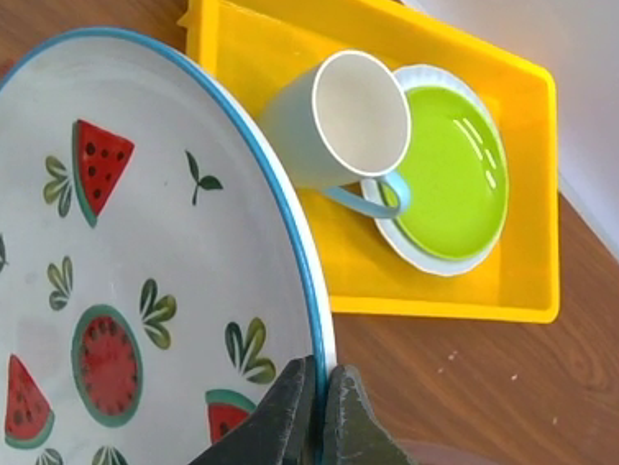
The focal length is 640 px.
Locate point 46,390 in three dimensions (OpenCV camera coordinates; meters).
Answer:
(-0.096, 0.058, 0.237)

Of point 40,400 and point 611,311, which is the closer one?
point 40,400

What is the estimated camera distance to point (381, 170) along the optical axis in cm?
42.7

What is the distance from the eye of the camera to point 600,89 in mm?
621

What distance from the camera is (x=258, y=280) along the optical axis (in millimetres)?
159

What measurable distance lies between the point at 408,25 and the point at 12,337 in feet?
1.286

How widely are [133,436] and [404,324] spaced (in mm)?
383

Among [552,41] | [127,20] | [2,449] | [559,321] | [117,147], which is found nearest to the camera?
[117,147]

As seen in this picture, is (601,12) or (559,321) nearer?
(601,12)

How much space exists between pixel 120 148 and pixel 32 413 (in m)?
0.115

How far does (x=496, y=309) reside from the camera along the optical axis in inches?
21.30

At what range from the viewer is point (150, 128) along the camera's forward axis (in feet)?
0.595

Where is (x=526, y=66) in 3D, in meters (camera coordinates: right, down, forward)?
(0.205, -0.156, 0.600)

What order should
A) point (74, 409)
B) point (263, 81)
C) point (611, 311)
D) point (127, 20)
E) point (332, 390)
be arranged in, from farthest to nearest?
point (611, 311)
point (263, 81)
point (127, 20)
point (74, 409)
point (332, 390)

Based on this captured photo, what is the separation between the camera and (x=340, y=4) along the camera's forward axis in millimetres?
494

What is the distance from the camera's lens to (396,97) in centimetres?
44.2

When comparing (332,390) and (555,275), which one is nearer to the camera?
(332,390)

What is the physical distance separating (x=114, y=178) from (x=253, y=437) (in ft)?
0.398

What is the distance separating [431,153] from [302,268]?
1.403 feet

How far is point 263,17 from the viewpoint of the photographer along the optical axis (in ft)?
1.670

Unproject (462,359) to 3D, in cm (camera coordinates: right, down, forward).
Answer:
(14.6, 12.1, 59.6)

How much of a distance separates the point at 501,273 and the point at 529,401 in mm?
141

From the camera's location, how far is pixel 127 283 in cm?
20.2
